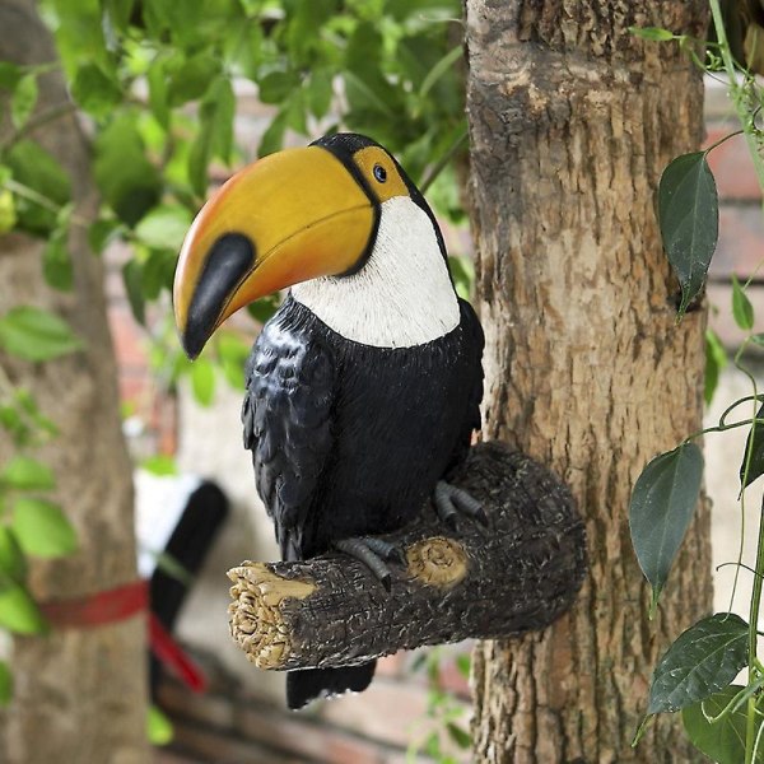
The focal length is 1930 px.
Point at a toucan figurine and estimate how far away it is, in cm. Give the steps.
Position in the image: (341, 353)
Edges: (311, 144), (367, 684)
Size in pixels = √((367 - 311)² + (684 - 144)²) = 543 px
Physical size ≈ 28.2 cm
Distance = focal length × physical size / size in pixels = 1930 × 28.2 / 543 = 100.2 cm
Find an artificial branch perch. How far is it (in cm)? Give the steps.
Position in the image: (429, 577)
Edges: (238, 641), (582, 523)
Size in pixels = √((582 - 238)² + (641 - 523)²) = 364 px
Physical size ≈ 19.2 cm
Distance = focal length × physical size / size in pixels = 1930 × 19.2 / 364 = 101.8 cm
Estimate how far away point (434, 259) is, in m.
1.01
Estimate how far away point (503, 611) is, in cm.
104.9
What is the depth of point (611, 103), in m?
1.03
